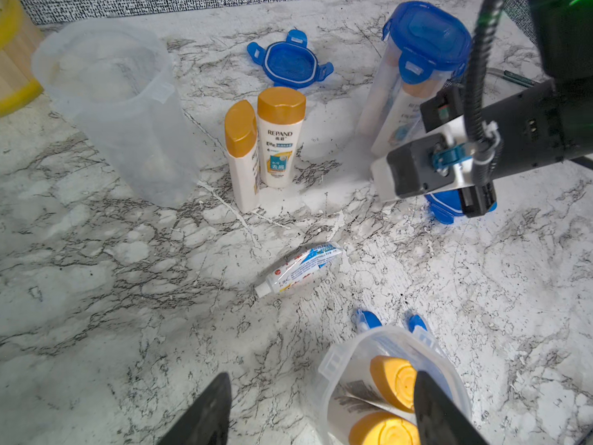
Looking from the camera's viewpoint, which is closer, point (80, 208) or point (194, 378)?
point (194, 378)

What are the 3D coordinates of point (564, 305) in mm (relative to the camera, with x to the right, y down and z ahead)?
(339, 98, 318)

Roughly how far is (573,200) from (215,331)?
533mm

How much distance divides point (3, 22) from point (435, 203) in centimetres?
48.5

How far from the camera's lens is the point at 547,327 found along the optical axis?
30.4cm

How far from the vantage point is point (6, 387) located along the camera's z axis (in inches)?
8.96

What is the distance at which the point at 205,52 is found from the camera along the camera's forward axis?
39.8 cm

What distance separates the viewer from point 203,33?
41.1 cm

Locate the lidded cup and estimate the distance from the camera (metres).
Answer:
(417,64), 0.251 metres

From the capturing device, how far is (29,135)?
0.31 metres

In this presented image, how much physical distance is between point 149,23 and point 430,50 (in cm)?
37.4

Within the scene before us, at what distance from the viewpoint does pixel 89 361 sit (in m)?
0.24

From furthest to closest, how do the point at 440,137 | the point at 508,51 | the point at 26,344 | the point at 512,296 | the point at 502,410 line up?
the point at 508,51, the point at 512,296, the point at 502,410, the point at 26,344, the point at 440,137

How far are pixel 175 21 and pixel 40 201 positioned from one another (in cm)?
28.5

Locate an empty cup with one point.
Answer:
(115, 106)

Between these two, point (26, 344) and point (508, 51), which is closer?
point (26, 344)

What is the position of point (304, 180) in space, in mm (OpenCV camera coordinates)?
(11, -47, 339)

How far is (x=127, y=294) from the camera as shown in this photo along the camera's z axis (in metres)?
0.26

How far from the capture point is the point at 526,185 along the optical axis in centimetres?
38.8
